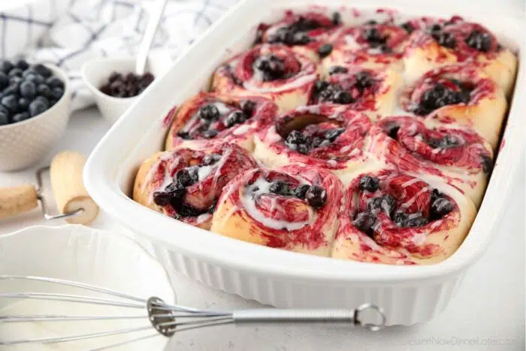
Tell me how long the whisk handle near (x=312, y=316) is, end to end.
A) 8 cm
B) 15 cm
A
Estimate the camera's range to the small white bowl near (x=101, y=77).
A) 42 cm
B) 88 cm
B
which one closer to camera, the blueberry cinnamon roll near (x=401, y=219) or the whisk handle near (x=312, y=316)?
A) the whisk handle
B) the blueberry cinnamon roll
A
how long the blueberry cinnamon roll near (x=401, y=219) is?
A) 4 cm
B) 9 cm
B
